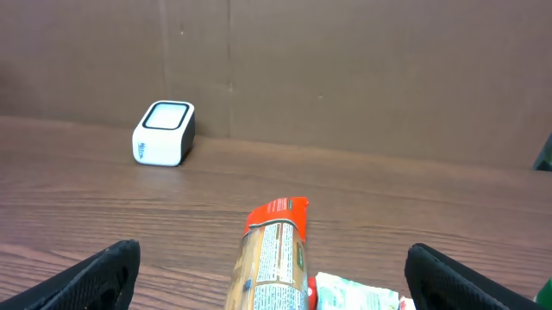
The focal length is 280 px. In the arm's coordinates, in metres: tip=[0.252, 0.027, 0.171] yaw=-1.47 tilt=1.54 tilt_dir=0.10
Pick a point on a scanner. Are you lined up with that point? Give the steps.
Scanner: pixel (164, 133)
Where the gripper would land, going straight down: below the image
Offset right in the image ≈ -0.188 m
Offset up in the image ≈ 0.384 m
Image right, in the arm's axes = (cos(yaw), sin(yaw)) = (cos(-1.47), sin(-1.47)) = (0.101, -0.995)
Image up, in the arm's axes = (-sin(yaw), cos(yaw)) = (0.995, 0.101)
Move = offset right × image right + offset up × image up = -0.188 × (0.101, -0.995) + 0.384 × (0.995, 0.101) = (0.363, 0.226) m
New position = tip + move = (0.252, 0.027) + (0.363, 0.226) = (0.615, 0.253) m
Distance to move = √(0.363² + 0.226²) = 0.428 m
Lined up (within 0.02 m)? 0.428 ≥ 0.02, so no
